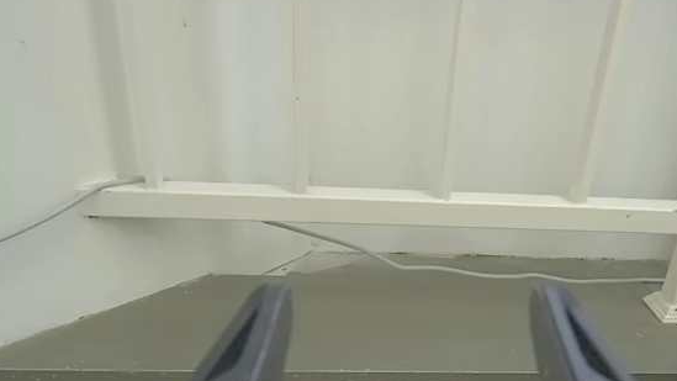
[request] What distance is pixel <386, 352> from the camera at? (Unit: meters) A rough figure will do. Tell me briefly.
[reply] Somewhere near 0.77 m.
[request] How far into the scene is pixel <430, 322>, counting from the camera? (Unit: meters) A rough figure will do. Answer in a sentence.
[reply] The camera is 0.84 m from pixel <430, 322>.
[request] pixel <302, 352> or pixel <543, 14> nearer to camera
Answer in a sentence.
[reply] Pixel <302, 352> is nearer the lens.
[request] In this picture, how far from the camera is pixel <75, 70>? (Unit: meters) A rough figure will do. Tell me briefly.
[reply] 0.73 m, roughly.
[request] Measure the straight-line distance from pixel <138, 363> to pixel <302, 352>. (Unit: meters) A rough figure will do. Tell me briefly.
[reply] Approximately 0.20 m.
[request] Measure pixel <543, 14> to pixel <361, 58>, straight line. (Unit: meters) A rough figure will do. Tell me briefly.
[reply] Approximately 0.28 m.
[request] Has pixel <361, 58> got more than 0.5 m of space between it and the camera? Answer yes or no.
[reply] yes
